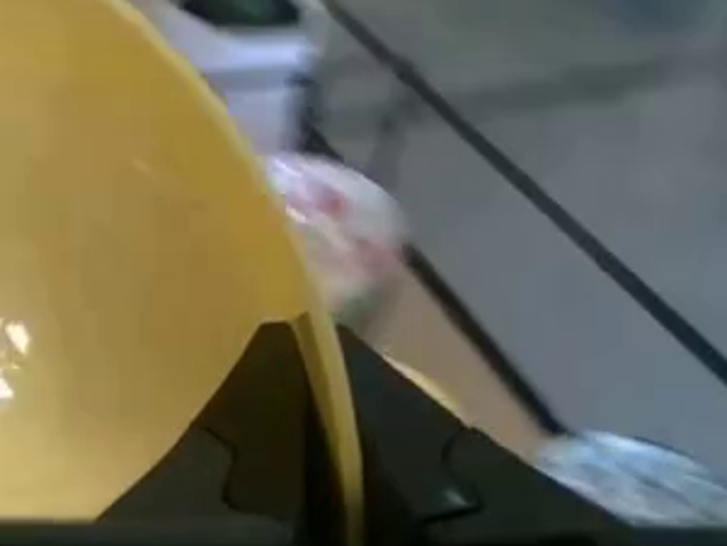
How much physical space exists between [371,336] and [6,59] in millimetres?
482

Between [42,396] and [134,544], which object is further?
[42,396]

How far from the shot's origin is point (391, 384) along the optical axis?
86 mm

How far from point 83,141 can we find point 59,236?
2.1 centimetres

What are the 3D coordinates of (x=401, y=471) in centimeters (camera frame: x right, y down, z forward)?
(0.3, 1.7, 6.8)

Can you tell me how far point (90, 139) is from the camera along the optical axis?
130mm

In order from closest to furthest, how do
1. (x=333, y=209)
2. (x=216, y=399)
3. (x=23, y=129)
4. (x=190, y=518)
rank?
(x=190, y=518) → (x=216, y=399) → (x=23, y=129) → (x=333, y=209)

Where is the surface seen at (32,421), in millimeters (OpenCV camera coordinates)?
(-66, 30, 150)

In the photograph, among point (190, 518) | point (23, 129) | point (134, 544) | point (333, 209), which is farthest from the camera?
point (333, 209)

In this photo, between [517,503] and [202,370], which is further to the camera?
[202,370]

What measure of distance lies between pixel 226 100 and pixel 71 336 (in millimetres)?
530

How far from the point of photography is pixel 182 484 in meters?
0.062

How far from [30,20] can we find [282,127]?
22.88 inches

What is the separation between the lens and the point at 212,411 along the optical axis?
0.077 meters

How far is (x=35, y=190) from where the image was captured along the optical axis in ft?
0.454

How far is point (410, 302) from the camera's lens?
2.067 feet

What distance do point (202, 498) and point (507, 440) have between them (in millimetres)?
504

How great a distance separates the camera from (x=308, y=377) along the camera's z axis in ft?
0.290

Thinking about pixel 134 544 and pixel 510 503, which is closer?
pixel 134 544

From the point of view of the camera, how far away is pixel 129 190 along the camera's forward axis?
0.133 meters

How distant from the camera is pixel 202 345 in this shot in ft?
0.454

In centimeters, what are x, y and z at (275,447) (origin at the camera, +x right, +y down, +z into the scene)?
(-0.8, 1.5, 7.0)
